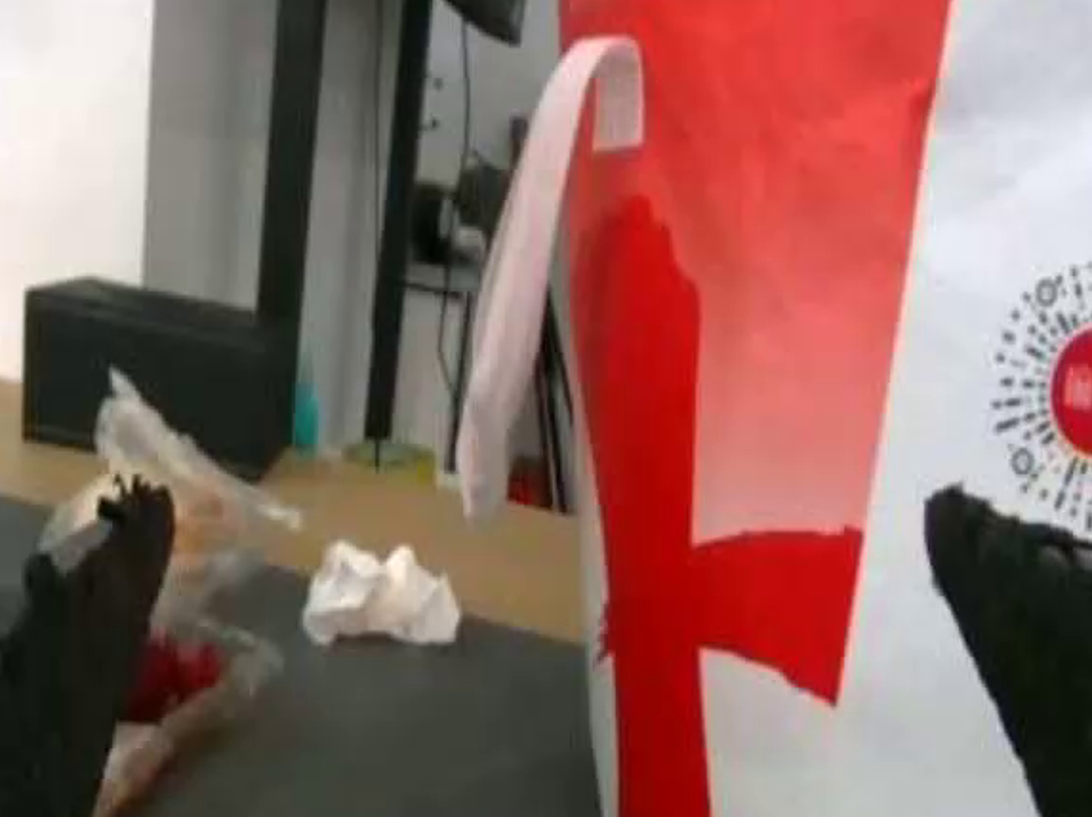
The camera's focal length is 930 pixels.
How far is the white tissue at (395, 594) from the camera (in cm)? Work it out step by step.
True span ~ 8.8 cm
Opposite edges: (309, 594), (452, 594)
Span in the image = 452 - 309 = 143 px
Depth = focal length * true span / span in the image = 930 * 8.8 / 143 = 57.2 cm
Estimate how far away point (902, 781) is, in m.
0.220
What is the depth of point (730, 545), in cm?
24.0
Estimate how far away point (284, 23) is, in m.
0.948
